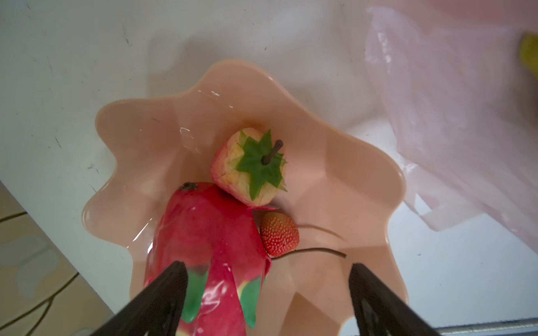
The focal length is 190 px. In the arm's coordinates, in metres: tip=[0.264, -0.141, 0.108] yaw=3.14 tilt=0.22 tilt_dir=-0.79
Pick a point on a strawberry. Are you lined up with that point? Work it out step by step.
Strawberry: pixel (278, 234)
Going straight down, the gripper lands at: (283, 192)
Error right in the image ≈ -0.001 m
Error up in the image ≈ -0.027 m
Image right, in the arm's axes = (cos(yaw), sin(yaw)) = (cos(3.14), sin(3.14)) = (-1.000, 0.002)
Image up, in the arm's axes = (-sin(yaw), cos(yaw)) = (-0.002, -1.000)
Move = error right × image right + error up × image up = -0.001 × (-1.000, 0.002) + (-0.027) × (-0.002, -1.000) = (0.001, 0.027) m
Target = tip + move = (0.264, -0.141) + (0.001, 0.027) = (0.265, -0.114) m
Distance to move = √(0.001² + 0.027²) = 0.027 m
Lined up (within 0.02 m)? 0.027 ≥ 0.02, so no
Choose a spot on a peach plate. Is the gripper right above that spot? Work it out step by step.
Peach plate: pixel (334, 180)
Going straight down, the gripper lands at: (283, 192)
Error right in the image ≈ 0.042 m
Error up in the image ≈ 0.023 m
Image right, in the arm's axes = (cos(yaw), sin(yaw)) = (cos(3.14), sin(3.14)) = (-1.000, 0.002)
Image up, in the arm's axes = (-sin(yaw), cos(yaw)) = (-0.002, -1.000)
Move = error right × image right + error up × image up = 0.042 × (-1.000, 0.002) + 0.023 × (-0.002, -1.000) = (-0.042, -0.023) m
Target = tip + move = (0.264, -0.141) + (-0.042, -0.023) = (0.222, -0.164) m
Distance to move = √((-0.042)² + (-0.023)²) = 0.048 m
Lined up (within 0.02 m)? 0.048 ≥ 0.02, so no
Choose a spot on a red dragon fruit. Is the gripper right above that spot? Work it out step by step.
Red dragon fruit: pixel (209, 233)
Going straight down, the gripper lands at: (283, 192)
Error right in the image ≈ -0.042 m
Error up in the image ≈ 0.001 m
Image right, in the arm's axes = (cos(yaw), sin(yaw)) = (cos(3.14), sin(3.14)) = (-1.000, 0.002)
Image up, in the arm's axes = (-sin(yaw), cos(yaw)) = (-0.002, -1.000)
Move = error right × image right + error up × image up = -0.042 × (-1.000, 0.002) + 0.001 × (-0.002, -1.000) = (0.042, -0.001) m
Target = tip + move = (0.264, -0.141) + (0.042, -0.001) = (0.306, -0.142) m
Distance to move = √(0.042² + (-0.001)²) = 0.042 m
Lined up (within 0.02 m)? 0.042 ≥ 0.02, so no
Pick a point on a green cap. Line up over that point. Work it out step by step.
Green cap: pixel (250, 165)
Going straight down, the gripper lands at: (283, 192)
Error right in the image ≈ -0.017 m
Error up in the image ≈ 0.041 m
Image right, in the arm's axes = (cos(yaw), sin(yaw)) = (cos(3.14), sin(3.14)) = (-1.000, 0.002)
Image up, in the arm's axes = (-sin(yaw), cos(yaw)) = (-0.002, -1.000)
Move = error right × image right + error up × image up = -0.017 × (-1.000, 0.002) + 0.041 × (-0.002, -1.000) = (0.017, -0.041) m
Target = tip + move = (0.264, -0.141) + (0.017, -0.041) = (0.281, -0.182) m
Distance to move = √(0.017² + (-0.041)²) = 0.044 m
Lined up already (within 0.02 m)? 0.044 ≥ 0.02, so no
